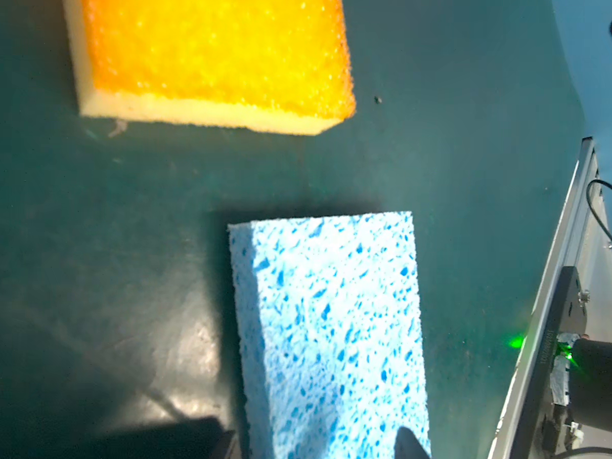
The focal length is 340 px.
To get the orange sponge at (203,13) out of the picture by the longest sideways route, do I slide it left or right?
right

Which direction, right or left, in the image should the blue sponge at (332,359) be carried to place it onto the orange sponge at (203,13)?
left

